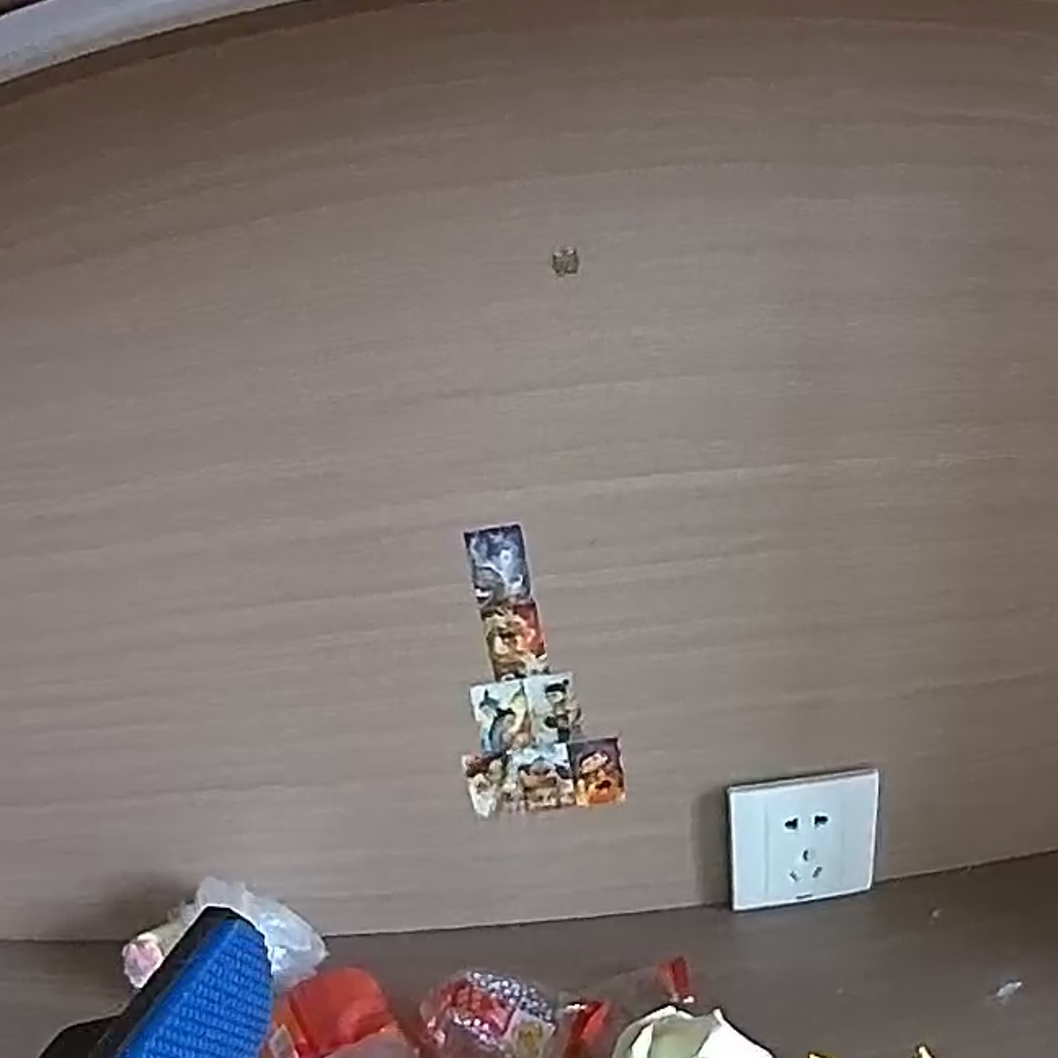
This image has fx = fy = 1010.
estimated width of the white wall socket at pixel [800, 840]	0.082m
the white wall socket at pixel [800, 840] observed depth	0.555m
